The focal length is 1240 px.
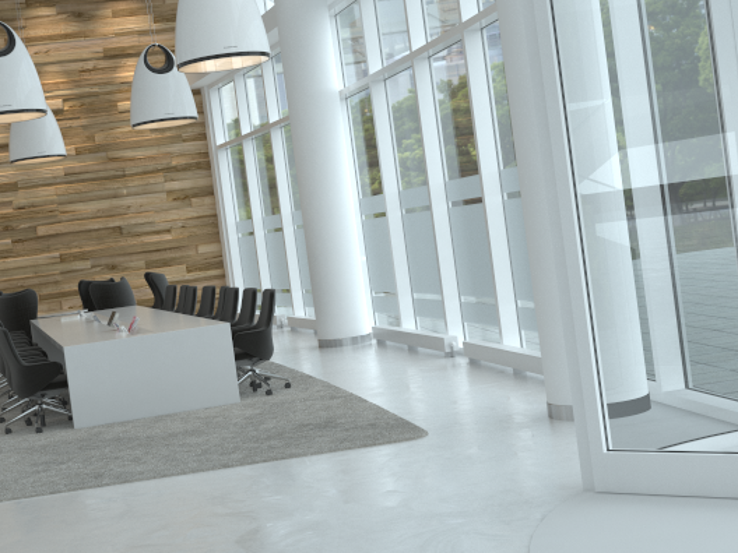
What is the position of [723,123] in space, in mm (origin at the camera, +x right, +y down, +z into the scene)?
(1577, -687, 5727)

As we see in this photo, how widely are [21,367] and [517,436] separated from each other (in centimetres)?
478

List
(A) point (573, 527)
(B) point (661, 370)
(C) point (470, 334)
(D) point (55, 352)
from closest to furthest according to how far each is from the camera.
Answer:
(A) point (573, 527) < (B) point (661, 370) < (C) point (470, 334) < (D) point (55, 352)

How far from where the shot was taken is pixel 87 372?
10710mm

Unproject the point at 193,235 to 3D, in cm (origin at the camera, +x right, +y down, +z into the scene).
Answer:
(-318, -75, 2226)

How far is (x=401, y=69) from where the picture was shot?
13.9 meters

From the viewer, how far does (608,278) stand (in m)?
6.14

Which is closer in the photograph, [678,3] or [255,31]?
[678,3]

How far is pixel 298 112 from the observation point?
601 inches

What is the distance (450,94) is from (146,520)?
7.00m

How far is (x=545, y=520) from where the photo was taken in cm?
584

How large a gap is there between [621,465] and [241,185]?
16.0 meters

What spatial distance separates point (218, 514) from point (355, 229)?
9.02 metres

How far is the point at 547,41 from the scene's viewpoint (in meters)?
6.14

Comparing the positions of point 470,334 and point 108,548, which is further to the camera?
point 470,334

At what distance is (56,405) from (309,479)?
509cm

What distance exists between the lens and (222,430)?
31.5 feet

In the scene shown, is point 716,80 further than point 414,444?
No

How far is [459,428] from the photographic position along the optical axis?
8.59m

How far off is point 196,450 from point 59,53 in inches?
566

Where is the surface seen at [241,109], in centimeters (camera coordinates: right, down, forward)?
(-214, -280, 2061)

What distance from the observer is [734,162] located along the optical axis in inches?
225

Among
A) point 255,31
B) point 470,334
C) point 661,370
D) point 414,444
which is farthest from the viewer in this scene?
point 470,334
